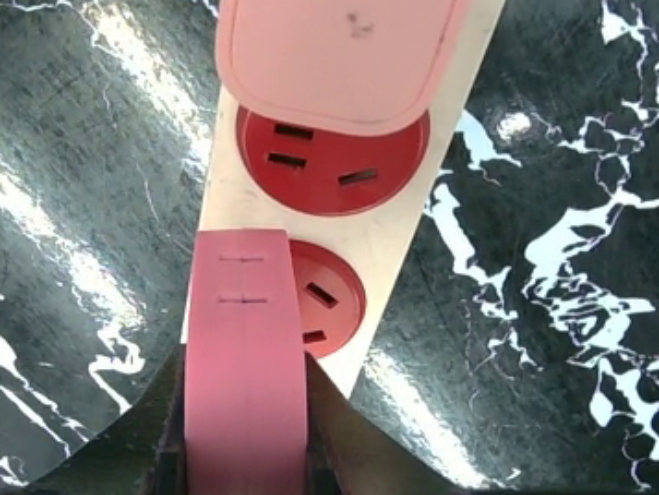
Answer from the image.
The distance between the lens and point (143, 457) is 0.09 metres.
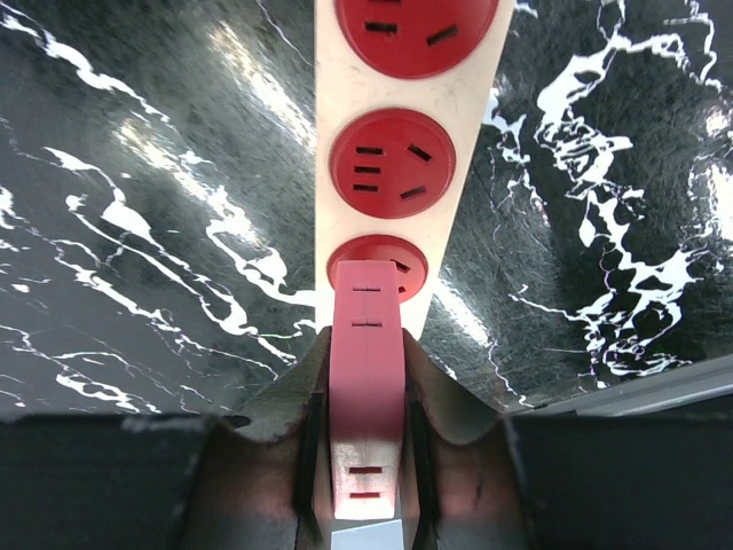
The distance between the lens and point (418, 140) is 0.12 metres.
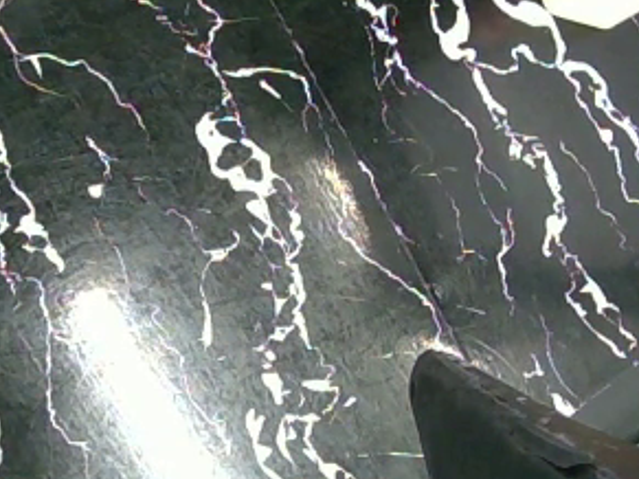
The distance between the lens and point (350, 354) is 0.38 metres.
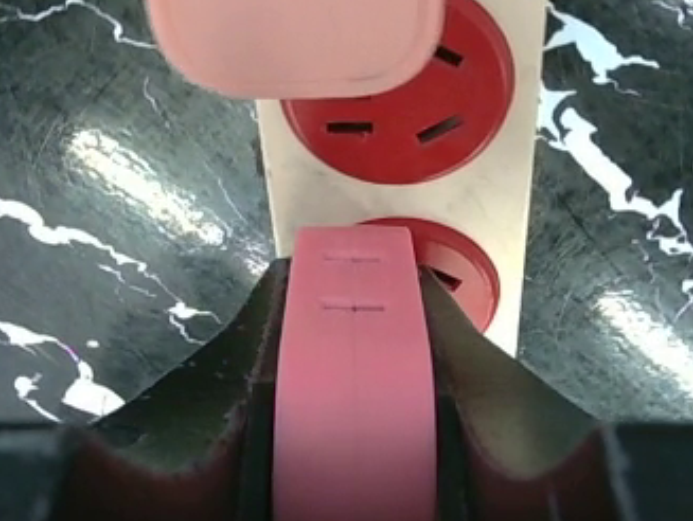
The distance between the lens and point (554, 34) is 0.15 metres.
